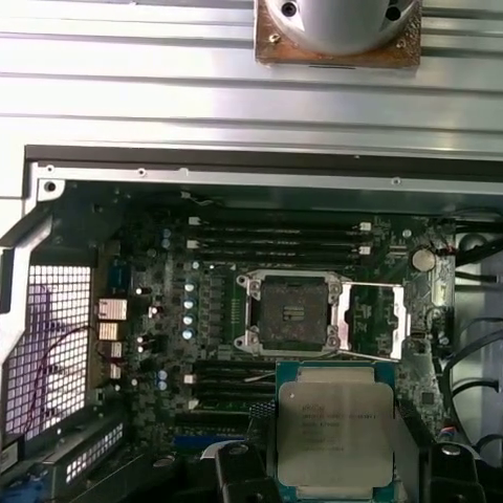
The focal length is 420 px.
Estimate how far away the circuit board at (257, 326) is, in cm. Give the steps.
Real size ≈ 26.7 cm
Opposite edges: (127, 326), (430, 326)
Size in the image = 430 − 127 = 303 px
Distance from the camera = focal length × real size ÷ size in the image = 420 × 26.7 ÷ 303 = 37.0 cm
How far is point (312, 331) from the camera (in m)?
0.37
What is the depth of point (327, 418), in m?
0.15
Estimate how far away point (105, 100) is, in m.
0.40
